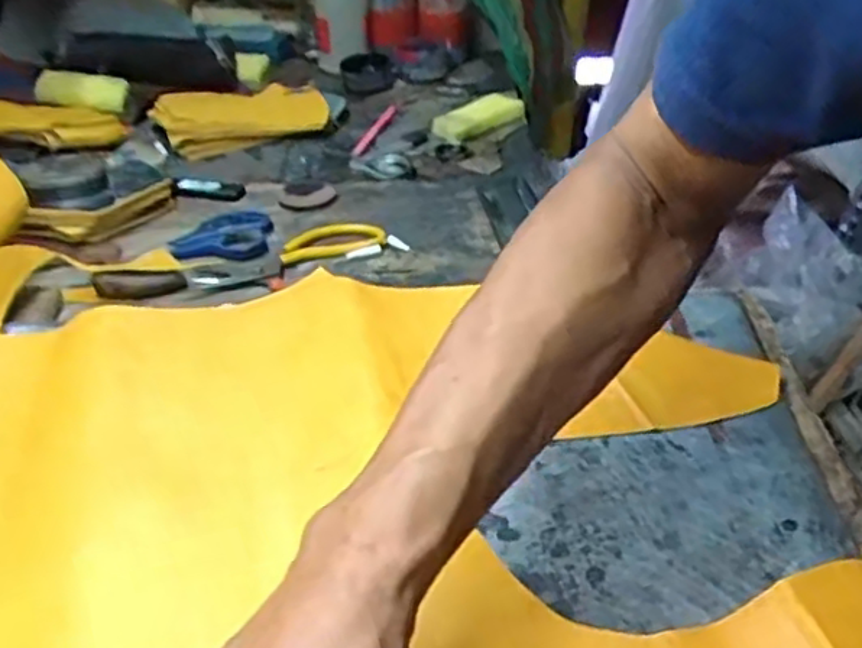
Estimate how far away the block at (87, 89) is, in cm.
97.1
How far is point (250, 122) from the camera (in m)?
0.98
